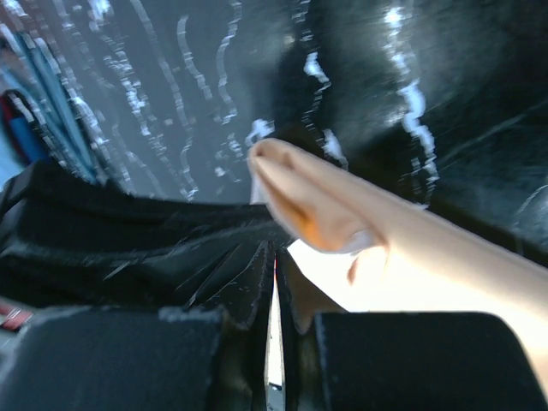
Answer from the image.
1. For this image, determine the depth of point <116, 149>. Answer in centimetres. Tell me briefly.
It's about 30.1 centimetres away.
2. Point <97, 280> and point <150, 54>: which is further from the camera? Tell me briefly.
The farther one is point <150, 54>.
3. i need the depth for point <427, 167>
Answer in centimetres. Tell me briefly.
12.5 centimetres, roughly.
